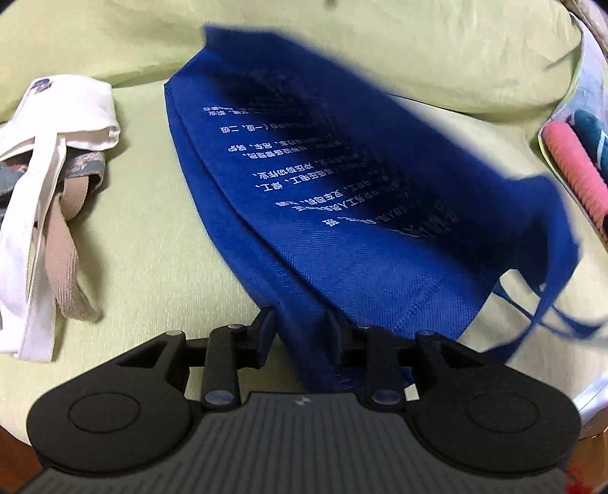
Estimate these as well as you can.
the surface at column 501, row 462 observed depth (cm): 3.4
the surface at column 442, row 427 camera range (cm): 4.7
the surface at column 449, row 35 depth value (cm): 35.6
